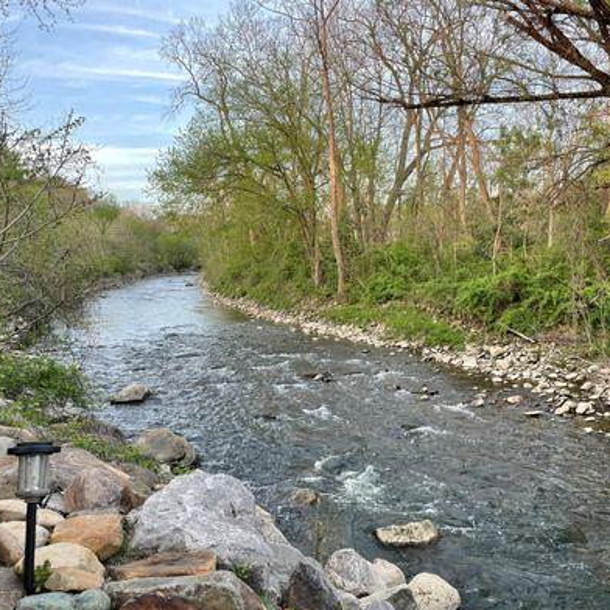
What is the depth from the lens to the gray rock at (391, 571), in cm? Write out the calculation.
Opposite edges: (378, 557), (396, 586)
Real size parallel to the image plane ~ 24.3 cm
Apparent size = sqrt((396 - 378)**2 + (586 - 557)**2) = 34 px
Focal length ~ 610 px
Depth = focal length * real size / apparent size = 610 * 24.3 / 34 = 436.0 cm
